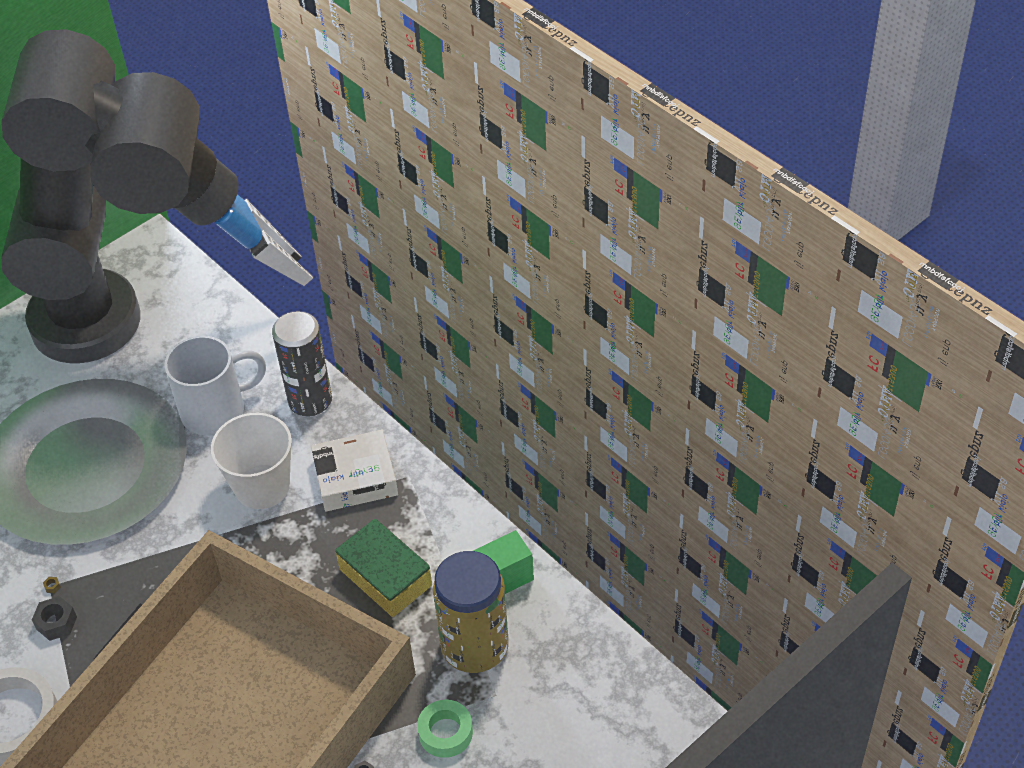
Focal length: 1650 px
### How far from the camera would you say the sponge near (384,567) is? Give it in centimetres.
Approx. 176 centimetres

### Quick one: the cup near (253,454) or the jar near (471,611), which is farther out from the camera?
The cup

### i need the depth for the spot at (897,229)
Give it in centimetres.
Approx. 335 centimetres

### Is the spot at (195,567) more distant from the camera than 400 centimetres?
Nope

